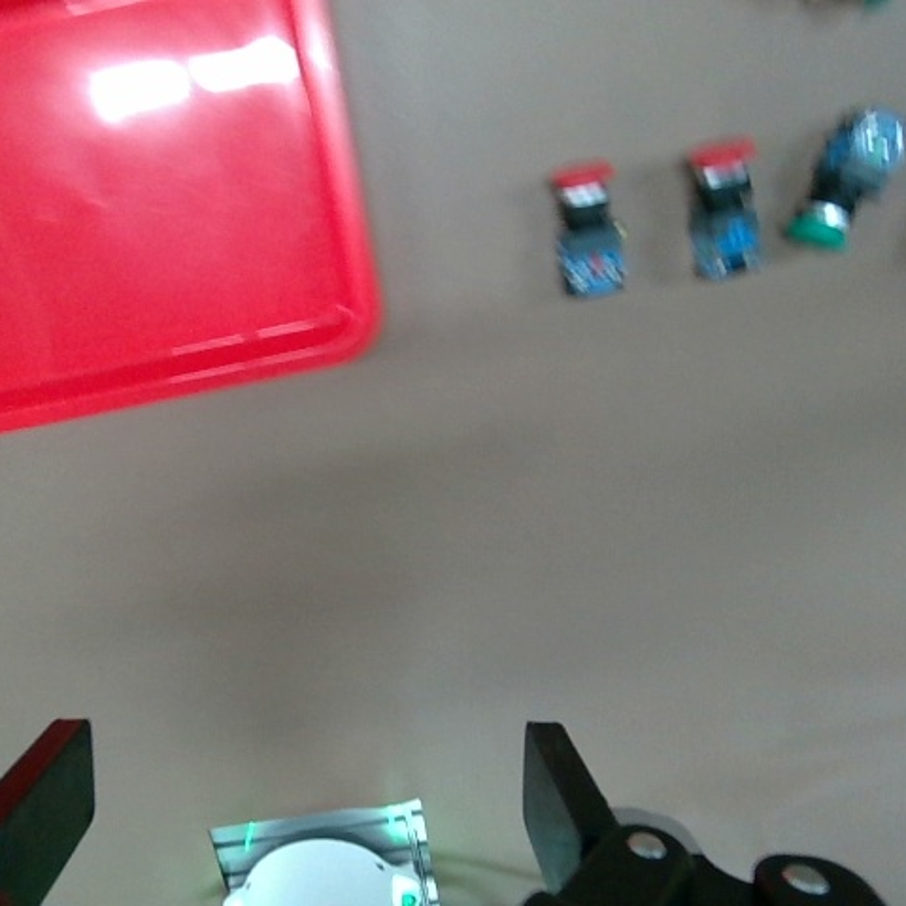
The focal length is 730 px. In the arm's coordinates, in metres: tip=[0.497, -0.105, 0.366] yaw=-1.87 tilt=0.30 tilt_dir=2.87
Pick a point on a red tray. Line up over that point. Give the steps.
Red tray: pixel (76, 206)
Going straight down, the gripper lands at: (333, 358)
Error right in the picture ≈ -0.163 m
Error up in the picture ≈ 0.097 m
Picture right, in the arm's axes = (cos(yaw), sin(yaw)) = (cos(-1.87), sin(-1.87)) = (-0.295, -0.956)
Picture up, in the arm's axes = (-sin(yaw), cos(yaw)) = (0.956, -0.295)
Move = error right × picture right + error up × picture up = -0.163 × (-0.295, -0.956) + 0.097 × (0.956, -0.295) = (0.141, 0.127) m
Goal = tip + move = (0.497, -0.105) + (0.141, 0.127) = (0.638, 0.022) m
Distance to move = √(0.141² + 0.127²) = 0.190 m
Lined up already (within 0.02 m)? 0.190 ≥ 0.02, so no
